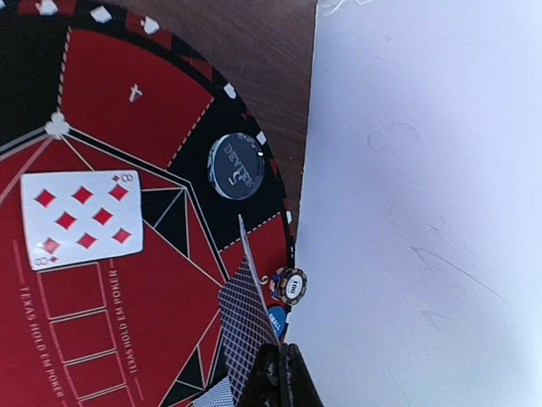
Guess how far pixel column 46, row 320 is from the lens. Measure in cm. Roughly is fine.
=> Roughly 14 centimeters.
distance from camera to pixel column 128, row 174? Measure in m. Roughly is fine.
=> Roughly 0.19 meters.
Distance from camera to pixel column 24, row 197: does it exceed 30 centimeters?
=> No.
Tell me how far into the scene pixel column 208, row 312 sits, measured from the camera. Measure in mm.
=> Roughly 248 millimeters.
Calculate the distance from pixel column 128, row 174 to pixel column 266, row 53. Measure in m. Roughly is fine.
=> Roughly 0.19 meters.
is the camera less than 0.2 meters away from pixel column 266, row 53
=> No.
